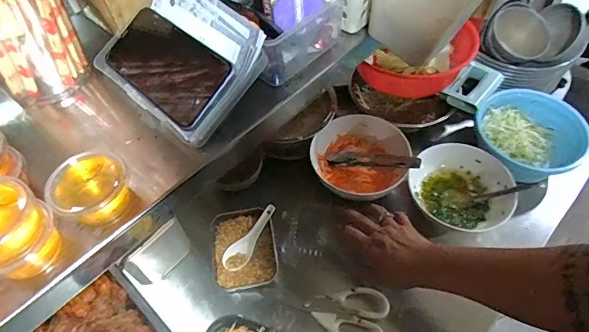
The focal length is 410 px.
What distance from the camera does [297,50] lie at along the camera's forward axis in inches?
16.28

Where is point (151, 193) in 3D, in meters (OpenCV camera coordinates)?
(-0.197, 0.038, 0.562)

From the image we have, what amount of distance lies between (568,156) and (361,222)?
1.408ft

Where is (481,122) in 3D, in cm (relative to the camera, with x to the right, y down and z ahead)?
(35.7, -8.3, 78.0)

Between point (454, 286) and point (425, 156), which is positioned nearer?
point (454, 286)

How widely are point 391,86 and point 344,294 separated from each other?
38.2 cm

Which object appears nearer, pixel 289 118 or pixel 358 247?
pixel 358 247

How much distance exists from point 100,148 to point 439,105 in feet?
2.088

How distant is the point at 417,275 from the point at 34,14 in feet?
1.708

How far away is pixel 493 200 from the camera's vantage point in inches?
27.71

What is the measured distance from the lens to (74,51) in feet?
1.341

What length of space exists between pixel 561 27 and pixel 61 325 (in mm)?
1038

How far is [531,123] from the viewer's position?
2.660 ft

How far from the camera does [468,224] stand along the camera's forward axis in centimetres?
69.8

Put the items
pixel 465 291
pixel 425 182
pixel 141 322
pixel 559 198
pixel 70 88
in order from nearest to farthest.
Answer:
pixel 70 88 → pixel 465 291 → pixel 141 322 → pixel 425 182 → pixel 559 198

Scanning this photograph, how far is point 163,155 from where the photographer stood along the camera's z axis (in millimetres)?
551

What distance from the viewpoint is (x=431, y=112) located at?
84.0 centimetres

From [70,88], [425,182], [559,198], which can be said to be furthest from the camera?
[559,198]

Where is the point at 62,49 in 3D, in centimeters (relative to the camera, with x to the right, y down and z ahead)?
(-22.3, -11.2, 39.1)

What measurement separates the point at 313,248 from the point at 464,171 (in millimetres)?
322

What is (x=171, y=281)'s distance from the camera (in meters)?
0.693

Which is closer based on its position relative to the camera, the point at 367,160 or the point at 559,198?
the point at 367,160

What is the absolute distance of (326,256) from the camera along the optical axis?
2.202 ft
